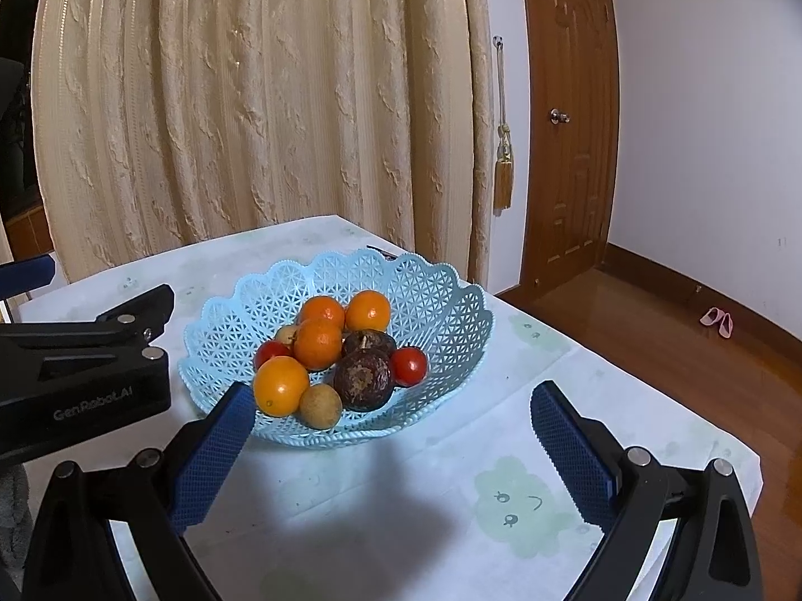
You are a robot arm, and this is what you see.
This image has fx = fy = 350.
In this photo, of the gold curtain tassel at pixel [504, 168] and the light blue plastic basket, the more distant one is the gold curtain tassel.
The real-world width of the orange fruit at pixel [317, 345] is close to 3.5 centimetres.
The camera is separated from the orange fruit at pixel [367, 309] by 28.1 centimetres.
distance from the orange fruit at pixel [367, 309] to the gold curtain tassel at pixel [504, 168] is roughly 113.0 centimetres
